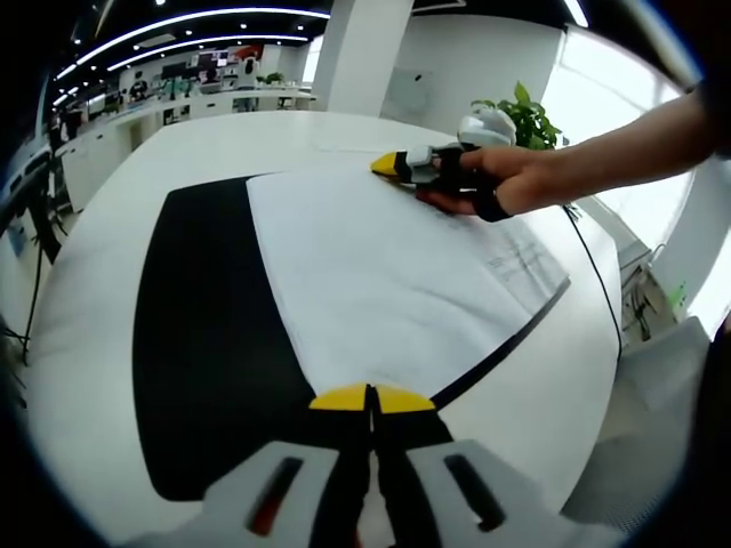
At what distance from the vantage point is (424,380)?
0.427 feet

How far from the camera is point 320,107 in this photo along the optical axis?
2316 mm

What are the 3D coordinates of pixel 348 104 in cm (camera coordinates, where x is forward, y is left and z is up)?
(230.6, 22.8, 198.7)

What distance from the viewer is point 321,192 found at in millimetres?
265

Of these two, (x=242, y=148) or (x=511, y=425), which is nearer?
(x=511, y=425)

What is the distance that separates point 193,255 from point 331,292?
122mm

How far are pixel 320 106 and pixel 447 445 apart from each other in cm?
308.9

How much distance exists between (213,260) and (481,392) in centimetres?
21.9

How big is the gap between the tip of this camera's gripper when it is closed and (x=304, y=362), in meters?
0.041

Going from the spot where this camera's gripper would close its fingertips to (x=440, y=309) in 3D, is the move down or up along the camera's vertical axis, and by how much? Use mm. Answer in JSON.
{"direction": "up", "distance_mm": 32}

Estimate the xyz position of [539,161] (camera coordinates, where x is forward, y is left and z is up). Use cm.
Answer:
(16.7, -16.2, 10.7)

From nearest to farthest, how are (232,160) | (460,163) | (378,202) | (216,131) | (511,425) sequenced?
(511,425)
(460,163)
(378,202)
(232,160)
(216,131)

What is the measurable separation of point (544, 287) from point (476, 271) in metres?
0.099

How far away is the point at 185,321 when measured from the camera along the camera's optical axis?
0.120m

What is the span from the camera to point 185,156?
0.305 m

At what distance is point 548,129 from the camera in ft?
1.879

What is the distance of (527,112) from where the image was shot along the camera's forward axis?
578mm

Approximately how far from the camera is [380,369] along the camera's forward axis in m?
0.130

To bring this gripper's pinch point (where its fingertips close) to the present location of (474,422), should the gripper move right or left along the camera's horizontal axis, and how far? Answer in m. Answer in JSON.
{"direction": "right", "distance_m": 0.062}

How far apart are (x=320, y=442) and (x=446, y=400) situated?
0.091 meters

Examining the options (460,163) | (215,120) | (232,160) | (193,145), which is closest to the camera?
(460,163)

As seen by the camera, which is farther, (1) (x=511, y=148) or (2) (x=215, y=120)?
(2) (x=215, y=120)

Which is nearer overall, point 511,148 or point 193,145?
point 511,148

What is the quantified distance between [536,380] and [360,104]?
3095 millimetres

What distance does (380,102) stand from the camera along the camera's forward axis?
8.103 ft

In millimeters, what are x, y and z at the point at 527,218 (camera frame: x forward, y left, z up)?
(422, -337, 118)

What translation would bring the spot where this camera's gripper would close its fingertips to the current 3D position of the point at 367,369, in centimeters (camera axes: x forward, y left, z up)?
(1.3, 0.4, 0.5)
